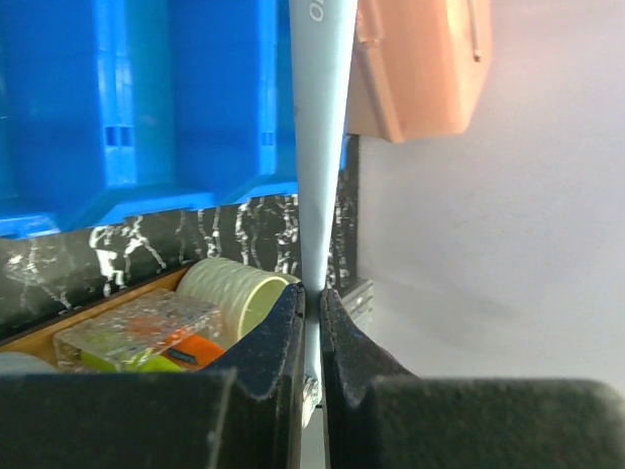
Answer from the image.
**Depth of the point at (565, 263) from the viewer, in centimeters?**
71

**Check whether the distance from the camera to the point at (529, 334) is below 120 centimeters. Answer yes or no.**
yes

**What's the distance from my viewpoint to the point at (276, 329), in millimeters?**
99

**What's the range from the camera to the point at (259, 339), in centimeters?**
9

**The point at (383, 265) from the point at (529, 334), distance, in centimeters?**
30

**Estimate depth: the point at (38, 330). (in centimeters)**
33

